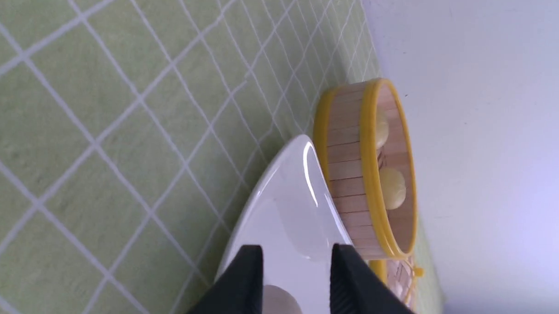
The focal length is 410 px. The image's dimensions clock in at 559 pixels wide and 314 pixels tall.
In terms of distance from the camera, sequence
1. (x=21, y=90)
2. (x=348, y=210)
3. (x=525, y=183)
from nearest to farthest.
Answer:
1. (x=21, y=90)
2. (x=348, y=210)
3. (x=525, y=183)

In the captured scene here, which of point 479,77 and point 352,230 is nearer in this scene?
point 352,230

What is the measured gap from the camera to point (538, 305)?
1.18 m

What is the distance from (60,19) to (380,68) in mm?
693

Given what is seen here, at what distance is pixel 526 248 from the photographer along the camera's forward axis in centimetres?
103.1

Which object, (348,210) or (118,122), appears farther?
(348,210)

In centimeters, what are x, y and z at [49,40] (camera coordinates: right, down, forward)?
(-9.8, -4.9, 17.9)

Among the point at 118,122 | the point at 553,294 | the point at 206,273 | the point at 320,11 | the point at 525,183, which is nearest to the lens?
the point at 118,122

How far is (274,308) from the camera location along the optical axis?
9.88 inches

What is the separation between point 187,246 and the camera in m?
0.24

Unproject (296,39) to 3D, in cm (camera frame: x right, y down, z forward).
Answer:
(1.9, -13.0, 46.3)

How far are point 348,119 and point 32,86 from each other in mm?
323

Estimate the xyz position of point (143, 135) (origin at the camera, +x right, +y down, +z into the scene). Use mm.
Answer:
(-72, -11, 221)

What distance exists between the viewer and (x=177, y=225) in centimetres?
23.5

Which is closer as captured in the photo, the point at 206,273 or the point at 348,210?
the point at 206,273

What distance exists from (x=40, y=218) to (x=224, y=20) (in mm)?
211

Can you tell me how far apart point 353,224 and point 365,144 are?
0.09 meters

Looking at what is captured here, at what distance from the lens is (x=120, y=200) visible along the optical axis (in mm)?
201

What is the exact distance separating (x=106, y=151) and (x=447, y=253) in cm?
108.7

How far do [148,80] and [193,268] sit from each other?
0.364 ft

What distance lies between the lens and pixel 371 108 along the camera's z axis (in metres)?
0.43

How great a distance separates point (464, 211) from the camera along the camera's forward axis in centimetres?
99.7

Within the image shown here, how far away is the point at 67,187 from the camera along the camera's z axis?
175 millimetres
